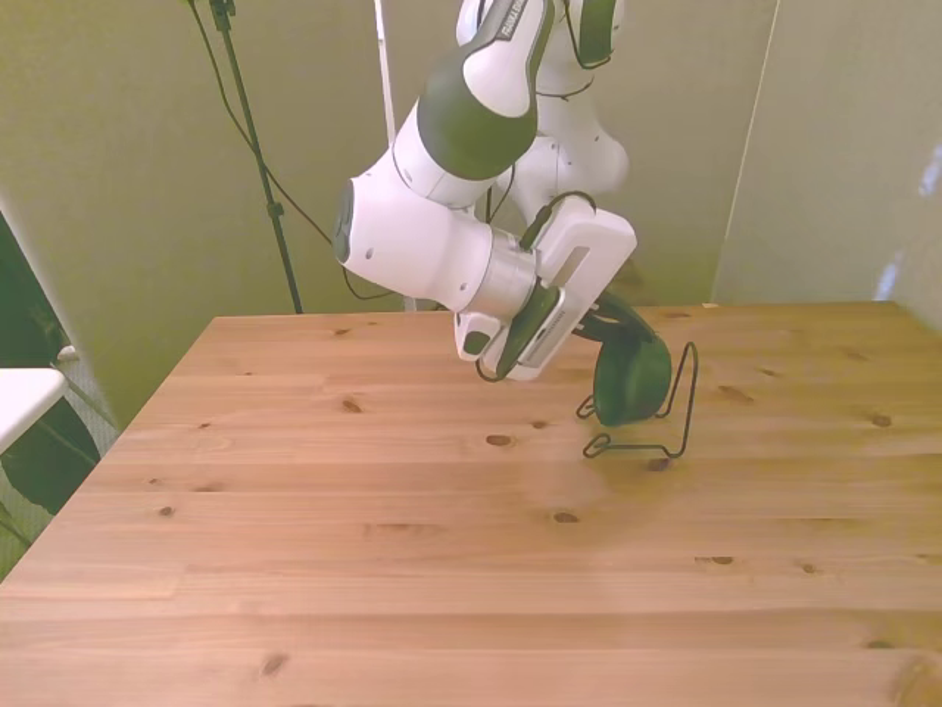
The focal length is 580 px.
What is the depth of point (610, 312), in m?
0.586
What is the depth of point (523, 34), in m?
0.507
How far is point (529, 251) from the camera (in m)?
0.531
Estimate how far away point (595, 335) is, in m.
0.605
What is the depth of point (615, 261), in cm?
53.4
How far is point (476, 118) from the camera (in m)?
0.442
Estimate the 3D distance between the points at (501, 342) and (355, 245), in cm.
18.3
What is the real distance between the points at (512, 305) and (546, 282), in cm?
4.4
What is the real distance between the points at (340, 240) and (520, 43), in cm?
22.9
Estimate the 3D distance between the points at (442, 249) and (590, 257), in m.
0.139
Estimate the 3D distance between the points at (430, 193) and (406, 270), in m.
0.078
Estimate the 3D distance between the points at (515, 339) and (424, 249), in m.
0.155
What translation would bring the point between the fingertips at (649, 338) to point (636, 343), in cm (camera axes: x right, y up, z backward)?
-1.7, -0.7, 1.0
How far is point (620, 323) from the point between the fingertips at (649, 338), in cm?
5.3
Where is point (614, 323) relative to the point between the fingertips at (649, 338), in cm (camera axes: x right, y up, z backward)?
-4.6, 1.4, 3.3
